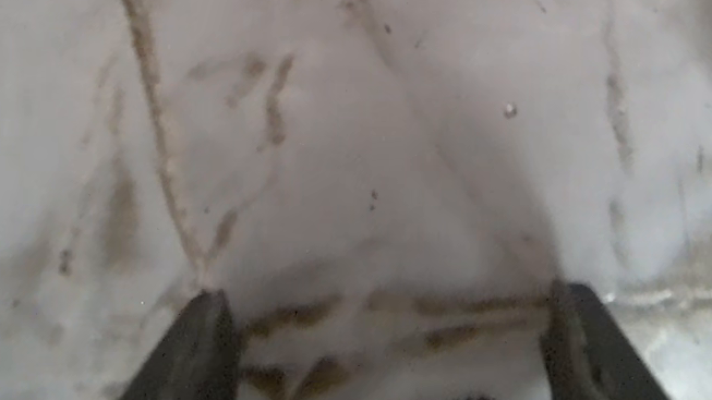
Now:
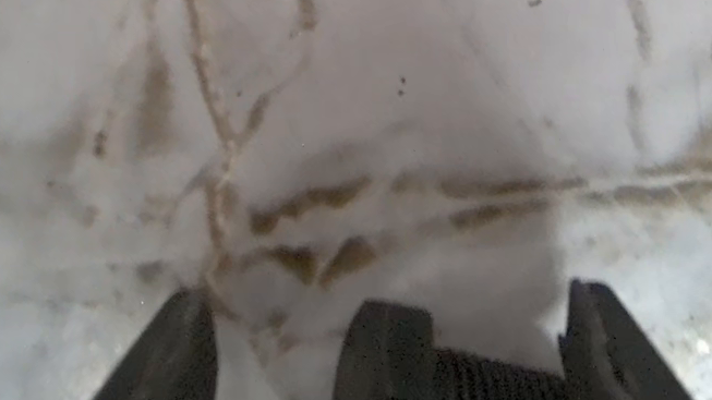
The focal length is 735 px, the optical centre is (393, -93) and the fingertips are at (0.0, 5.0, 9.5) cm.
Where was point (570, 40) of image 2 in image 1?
[549, 152]
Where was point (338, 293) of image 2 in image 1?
out of view
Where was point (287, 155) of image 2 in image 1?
[256, 272]
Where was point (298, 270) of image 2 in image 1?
[268, 391]
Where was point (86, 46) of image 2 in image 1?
[51, 162]
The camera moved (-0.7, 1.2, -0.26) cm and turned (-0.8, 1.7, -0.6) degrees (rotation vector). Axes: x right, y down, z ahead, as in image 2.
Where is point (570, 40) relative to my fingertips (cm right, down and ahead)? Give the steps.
Match in image 1: (549, 152)
Lens distortion: small, but non-square pixels can throw off triangulation
Depth by eye ≈ 10.1 cm
Right of the camera = (x - centre x) * depth / focal length = (570 - 393) * 10.1 / 735 = 2.4 cm
Down from the camera = (y - centre y) * depth / focal length = (40 - (-93)) * 10.1 / 735 = 1.8 cm
Offset = (right, down, depth) - fingertips = (2.4, 1.8, 10.1) - (0.0, 5.0, 9.5) = (2.4, -3.2, 0.6) cm
Between the fingers? no
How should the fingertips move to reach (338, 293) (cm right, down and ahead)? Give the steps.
Match in image 1: out of view, so can't triangulate
Depth by eye ≈ 10.0 cm
Right of the camera ≈ -0.7 cm
Down from the camera ≈ 4.9 cm
Offset = (right, down, depth) - fingertips = (-0.7, 4.9, 10.0) - (0.0, 5.0, 9.5) = (-0.7, -0.1, 0.5) cm
Between the fingers? yes
